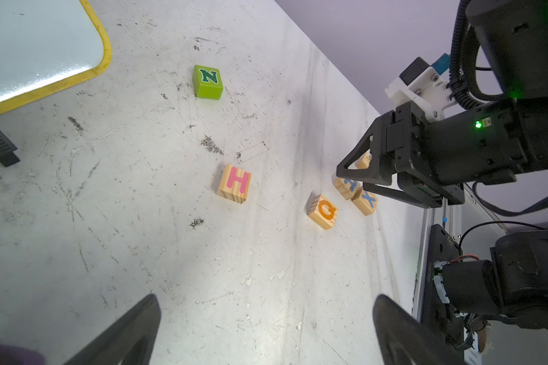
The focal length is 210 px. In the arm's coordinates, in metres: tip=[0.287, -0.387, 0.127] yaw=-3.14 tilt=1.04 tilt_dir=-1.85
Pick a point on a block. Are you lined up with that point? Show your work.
Block: at (205, 76)
Going straight down, the gripper lands at: (214, 309)
Offset right in the picture ≈ -0.046 m
Offset up in the picture ≈ 0.223 m
Picture right, in the arm's axes = (cos(yaw), sin(yaw)) = (cos(-3.14), sin(-3.14)) = (-1.000, -0.002)
Picture up, in the arm's axes = (-sin(yaw), cos(yaw)) = (0.002, -1.000)
Move = offset right · picture right + offset up · picture up = -0.046 · (-1.000, -0.002) + 0.223 · (0.002, -1.000) = (0.046, -0.223) m
New position = tip + move = (0.287, -0.387) + (0.046, -0.223) = (0.333, -0.610) m
Distance to move = √(0.046² + (-0.223)²) = 0.228 m
Lined up (within 0.02 m)? 0.228 ≥ 0.02, so no
